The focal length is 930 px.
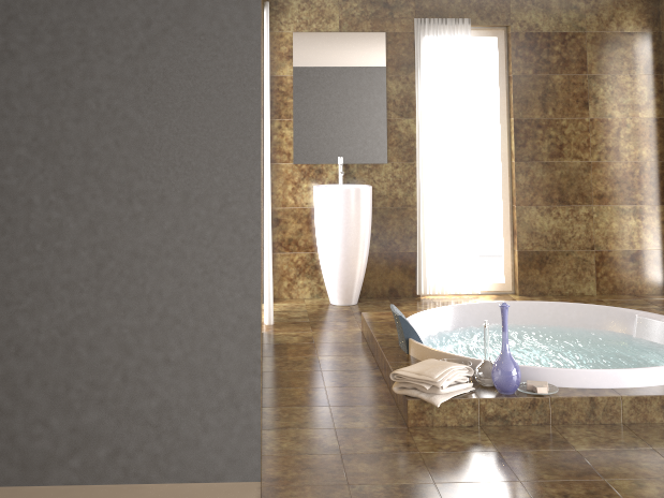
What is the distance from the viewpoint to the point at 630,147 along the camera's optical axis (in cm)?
778

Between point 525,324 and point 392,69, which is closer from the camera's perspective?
point 525,324

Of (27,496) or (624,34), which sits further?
(624,34)

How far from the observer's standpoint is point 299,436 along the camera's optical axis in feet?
14.6

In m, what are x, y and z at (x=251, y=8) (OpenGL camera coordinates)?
(-0.33, 0.97, -3.69)

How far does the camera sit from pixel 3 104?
12.0 ft

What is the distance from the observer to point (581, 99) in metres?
7.69

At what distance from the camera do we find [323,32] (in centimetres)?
746

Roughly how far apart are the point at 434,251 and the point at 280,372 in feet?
8.52

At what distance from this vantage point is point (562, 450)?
4307 mm

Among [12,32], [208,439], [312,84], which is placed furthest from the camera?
[312,84]

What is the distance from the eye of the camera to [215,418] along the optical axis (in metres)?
3.89

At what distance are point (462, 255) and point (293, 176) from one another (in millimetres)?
1507

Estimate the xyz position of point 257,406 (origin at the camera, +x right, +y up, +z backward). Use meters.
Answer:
(-0.29, -0.59, -3.89)

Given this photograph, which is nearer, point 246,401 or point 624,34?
point 246,401

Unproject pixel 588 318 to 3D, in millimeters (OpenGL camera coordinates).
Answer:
(1652, -418, -6334)

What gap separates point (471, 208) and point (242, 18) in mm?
4312

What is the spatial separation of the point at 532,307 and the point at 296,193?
2145mm

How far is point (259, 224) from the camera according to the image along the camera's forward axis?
12.5ft

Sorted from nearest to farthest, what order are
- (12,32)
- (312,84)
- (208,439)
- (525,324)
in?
1. (12,32)
2. (208,439)
3. (525,324)
4. (312,84)

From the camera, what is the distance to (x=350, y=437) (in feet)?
14.6

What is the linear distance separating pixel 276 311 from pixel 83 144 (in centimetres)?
365

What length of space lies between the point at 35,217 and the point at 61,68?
1.97 feet
